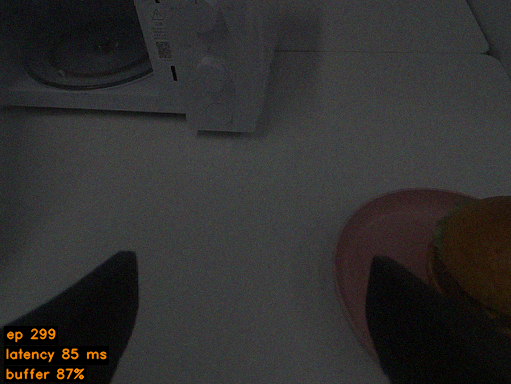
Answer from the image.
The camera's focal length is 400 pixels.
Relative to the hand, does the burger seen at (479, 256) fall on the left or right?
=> Right
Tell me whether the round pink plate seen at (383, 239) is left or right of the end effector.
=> Right
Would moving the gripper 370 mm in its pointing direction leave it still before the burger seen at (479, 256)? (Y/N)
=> N
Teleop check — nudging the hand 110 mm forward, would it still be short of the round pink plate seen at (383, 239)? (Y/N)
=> Y
